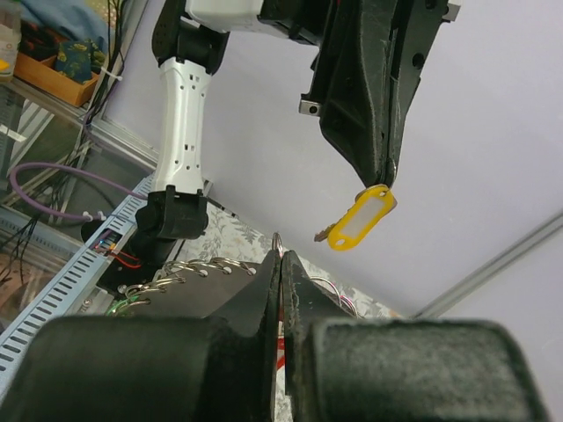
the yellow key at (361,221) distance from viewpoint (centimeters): 19.3
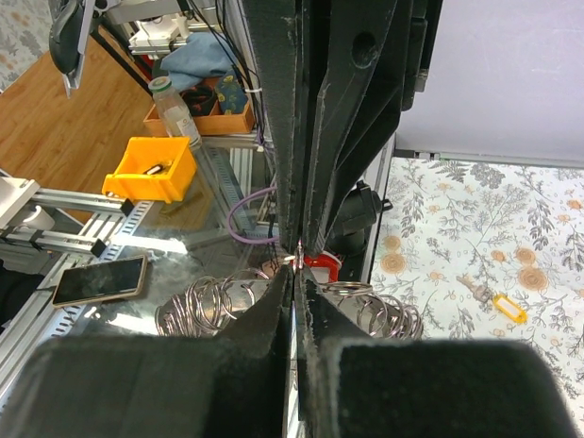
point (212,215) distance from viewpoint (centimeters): 72.9
